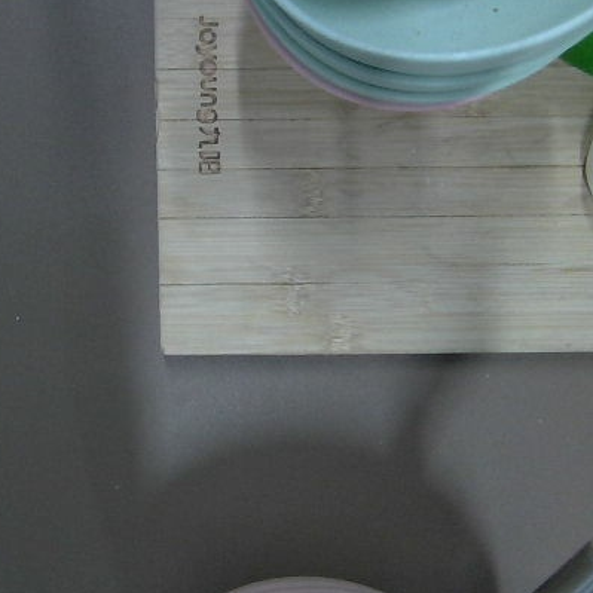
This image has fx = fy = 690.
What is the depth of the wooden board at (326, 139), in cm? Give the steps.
Physical span: about 19.9 cm
Edge pixels: (158, 141), (590, 137)
Span in the image = sqrt((590 - 158)^2 + (141 - 137)^2) = 432 px
Distance = focal length * physical span / span in the image = 690 * 19.9 / 432 = 31.8 cm
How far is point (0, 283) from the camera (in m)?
0.334
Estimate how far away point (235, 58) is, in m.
0.315
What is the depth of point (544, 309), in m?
0.323
